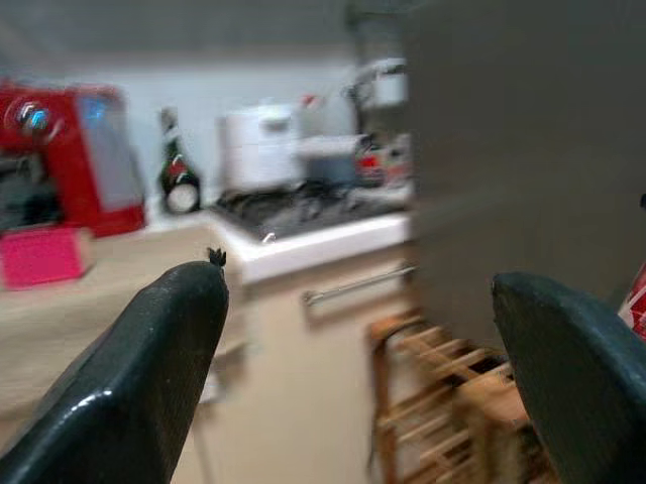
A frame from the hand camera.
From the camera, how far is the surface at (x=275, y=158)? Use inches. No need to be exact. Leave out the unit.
34
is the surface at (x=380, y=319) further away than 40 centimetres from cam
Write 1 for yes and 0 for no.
1
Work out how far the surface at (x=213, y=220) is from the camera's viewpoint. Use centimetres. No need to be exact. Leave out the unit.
82
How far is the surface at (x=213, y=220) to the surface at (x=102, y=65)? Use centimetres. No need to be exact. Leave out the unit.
42
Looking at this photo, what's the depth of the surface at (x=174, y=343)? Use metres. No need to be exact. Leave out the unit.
0.07
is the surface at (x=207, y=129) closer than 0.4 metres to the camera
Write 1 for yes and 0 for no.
0
